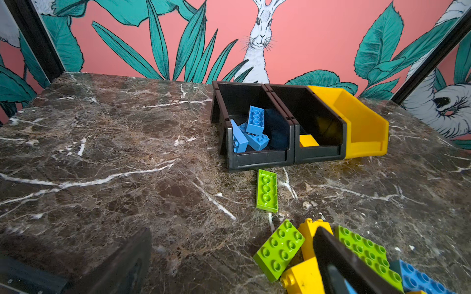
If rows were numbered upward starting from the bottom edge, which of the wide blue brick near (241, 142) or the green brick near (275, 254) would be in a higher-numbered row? The wide blue brick
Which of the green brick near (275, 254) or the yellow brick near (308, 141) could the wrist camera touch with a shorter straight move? The green brick
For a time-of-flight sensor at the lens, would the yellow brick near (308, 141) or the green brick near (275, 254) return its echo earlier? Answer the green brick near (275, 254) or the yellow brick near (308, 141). The green brick
